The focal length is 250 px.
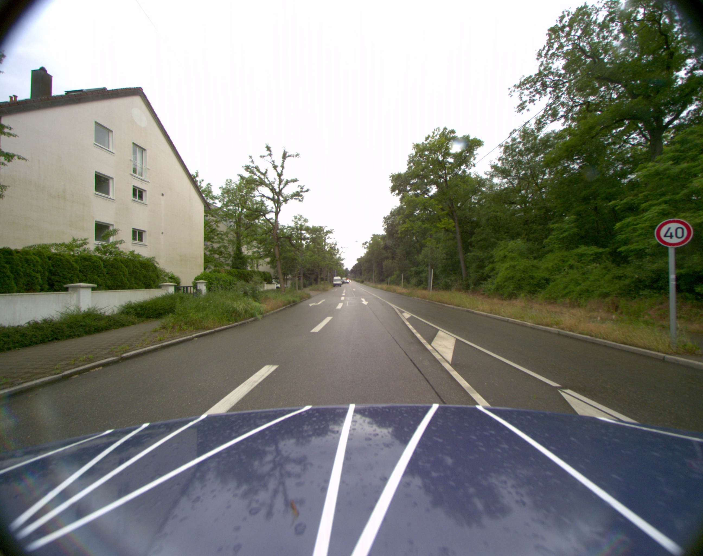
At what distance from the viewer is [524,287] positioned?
664 inches

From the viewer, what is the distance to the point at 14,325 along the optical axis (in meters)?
6.30

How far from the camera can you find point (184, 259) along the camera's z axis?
19226 millimetres

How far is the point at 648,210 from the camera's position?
33.0ft

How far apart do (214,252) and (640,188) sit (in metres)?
38.4

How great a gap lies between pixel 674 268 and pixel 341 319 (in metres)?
12.7

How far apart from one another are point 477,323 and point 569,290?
8.24m

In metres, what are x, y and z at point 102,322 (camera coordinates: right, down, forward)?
(-7.84, 1.29, 7.72)

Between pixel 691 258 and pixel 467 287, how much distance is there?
18177 mm

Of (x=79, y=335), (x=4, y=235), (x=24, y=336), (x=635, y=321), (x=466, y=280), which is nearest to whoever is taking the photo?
(x=24, y=336)

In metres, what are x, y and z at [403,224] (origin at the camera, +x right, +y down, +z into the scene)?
(5.73, -6.43, 28.14)

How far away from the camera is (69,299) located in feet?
24.8

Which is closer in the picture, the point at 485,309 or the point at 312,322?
the point at 312,322

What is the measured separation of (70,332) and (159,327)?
211cm

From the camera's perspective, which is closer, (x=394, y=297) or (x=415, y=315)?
(x=415, y=315)

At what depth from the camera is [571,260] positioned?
51.8ft

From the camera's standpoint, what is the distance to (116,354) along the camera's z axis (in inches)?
213

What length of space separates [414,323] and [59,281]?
1167cm

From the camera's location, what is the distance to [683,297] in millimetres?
9113

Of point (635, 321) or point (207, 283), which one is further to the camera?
point (207, 283)

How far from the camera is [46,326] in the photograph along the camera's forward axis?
653 centimetres

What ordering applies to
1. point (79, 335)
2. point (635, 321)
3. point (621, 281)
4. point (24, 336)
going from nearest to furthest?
point (24, 336)
point (79, 335)
point (635, 321)
point (621, 281)

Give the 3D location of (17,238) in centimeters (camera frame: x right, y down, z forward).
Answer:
(-1404, -175, 1034)
